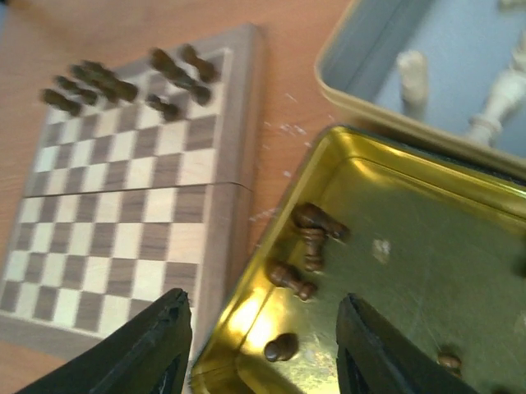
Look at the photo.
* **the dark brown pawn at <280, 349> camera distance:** 20 cm
